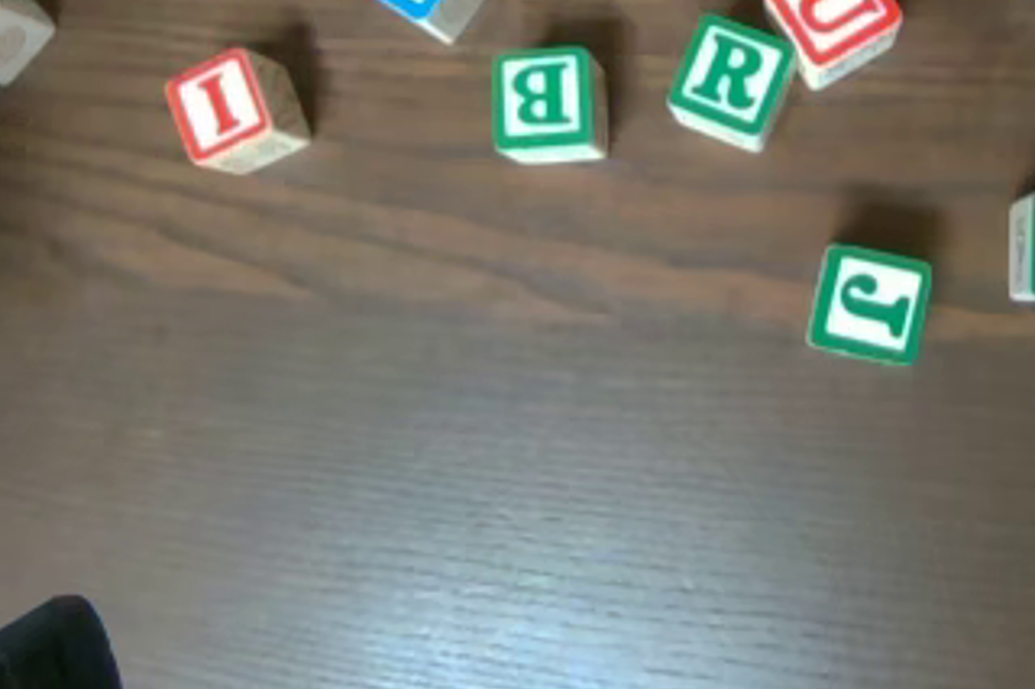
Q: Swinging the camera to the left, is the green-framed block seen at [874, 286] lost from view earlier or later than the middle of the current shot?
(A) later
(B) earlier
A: (B) earlier
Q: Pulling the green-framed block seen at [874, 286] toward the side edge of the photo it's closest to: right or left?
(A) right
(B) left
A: (A) right
